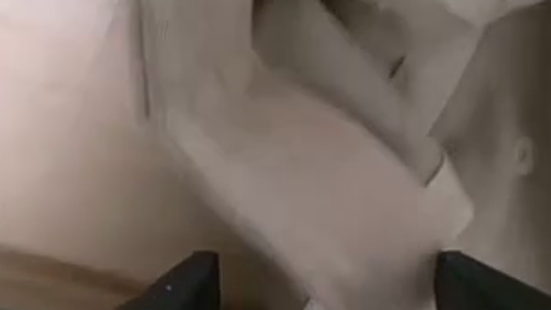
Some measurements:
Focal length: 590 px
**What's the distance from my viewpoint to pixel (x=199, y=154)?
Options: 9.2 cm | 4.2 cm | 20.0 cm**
9.2 cm

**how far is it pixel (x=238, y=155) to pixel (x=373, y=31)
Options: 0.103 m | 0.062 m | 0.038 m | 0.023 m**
0.038 m

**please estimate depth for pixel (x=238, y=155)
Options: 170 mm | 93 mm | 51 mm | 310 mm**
93 mm

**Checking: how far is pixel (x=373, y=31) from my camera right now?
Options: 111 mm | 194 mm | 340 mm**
111 mm

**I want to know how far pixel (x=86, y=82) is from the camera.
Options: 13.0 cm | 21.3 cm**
13.0 cm

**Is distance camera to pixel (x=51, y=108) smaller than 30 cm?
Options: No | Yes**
Yes

